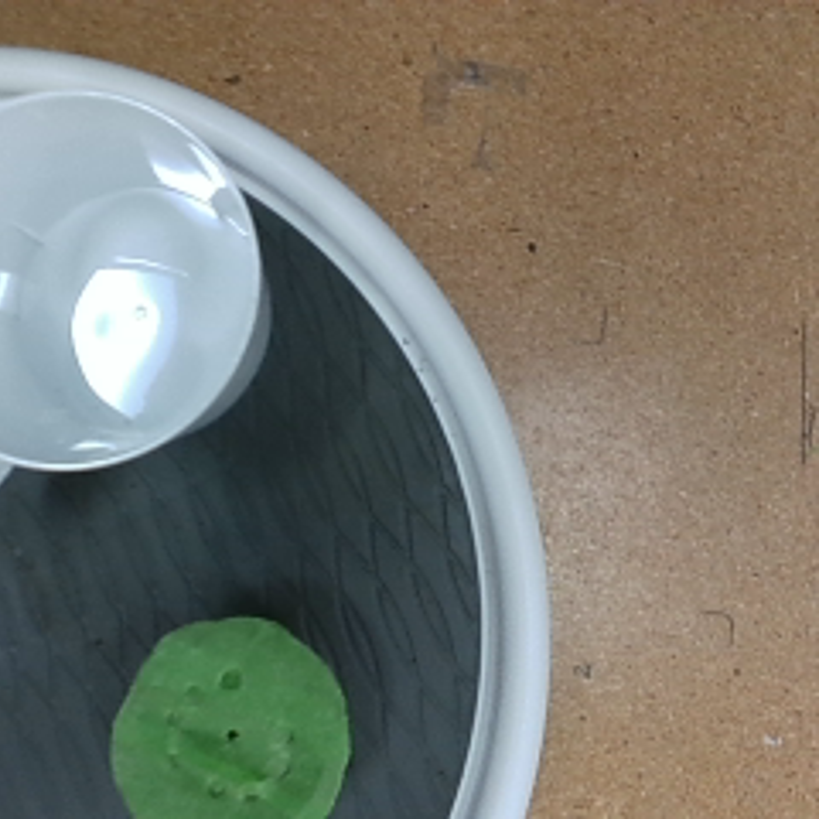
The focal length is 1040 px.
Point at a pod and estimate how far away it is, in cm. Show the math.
Position in the image: (233, 718)
Edge pixels: (117, 718), (346, 718)
Span in pixels = 346 − 117 = 229 px
Actual span ≈ 5.1 cm
Depth = focal length × actual span / span in pixels = 1040 × 5.1 / 229 = 23.2 cm
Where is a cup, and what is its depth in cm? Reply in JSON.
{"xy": [69, 284], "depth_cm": 27.1}
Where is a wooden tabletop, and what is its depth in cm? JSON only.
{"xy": [684, 274], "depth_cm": 44.8}
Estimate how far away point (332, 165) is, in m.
0.456
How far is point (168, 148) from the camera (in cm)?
21.9
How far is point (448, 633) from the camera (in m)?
0.270
